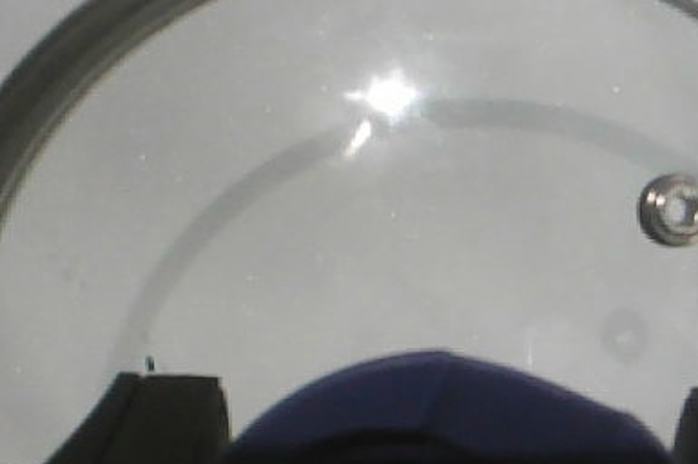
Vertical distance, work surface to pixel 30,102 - 2.4 centimeters
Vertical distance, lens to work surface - 19.3 centimeters
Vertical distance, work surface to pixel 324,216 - 0.0 centimeters
